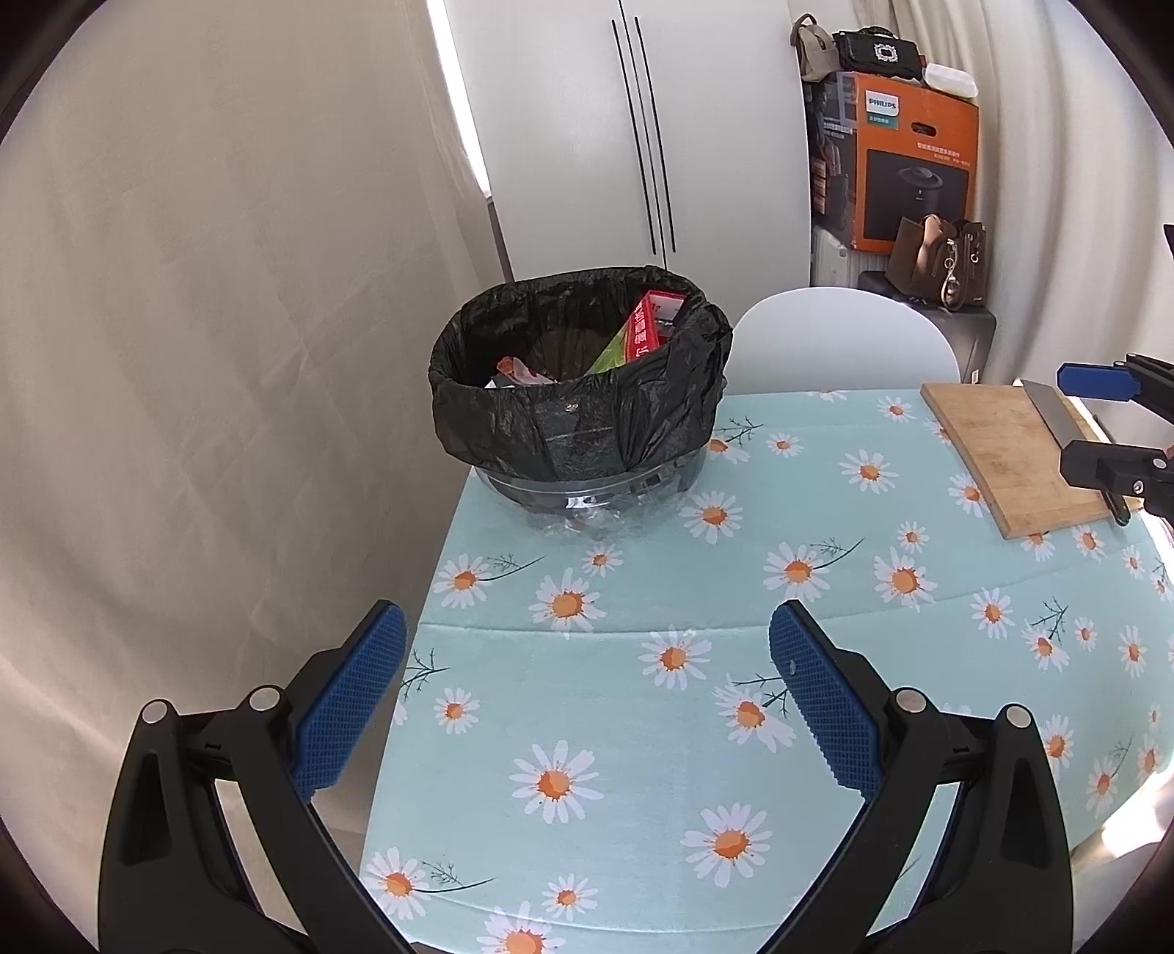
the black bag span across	22.2 cm
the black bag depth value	28.7 cm
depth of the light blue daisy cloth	37.2 cm
